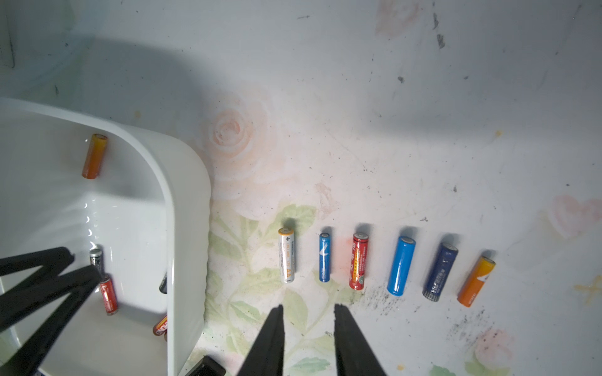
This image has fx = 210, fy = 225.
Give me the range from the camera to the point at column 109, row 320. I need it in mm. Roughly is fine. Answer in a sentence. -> The distance from the camera to the point at column 109, row 320 is 238 millimetres.
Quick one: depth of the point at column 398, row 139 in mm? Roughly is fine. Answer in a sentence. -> The distance from the camera to the point at column 398, row 139 is 169 millimetres.
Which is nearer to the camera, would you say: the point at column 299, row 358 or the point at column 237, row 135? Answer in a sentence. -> Depth-wise, of the point at column 299, row 358 and the point at column 237, row 135, the nearer is the point at column 237, row 135.
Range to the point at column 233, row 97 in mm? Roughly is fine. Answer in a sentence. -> In this image, the depth of the point at column 233, row 97 is roughly 180 millimetres.
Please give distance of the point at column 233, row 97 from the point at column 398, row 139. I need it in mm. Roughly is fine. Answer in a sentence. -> The straight-line distance between the point at column 233, row 97 and the point at column 398, row 139 is 141 millimetres.
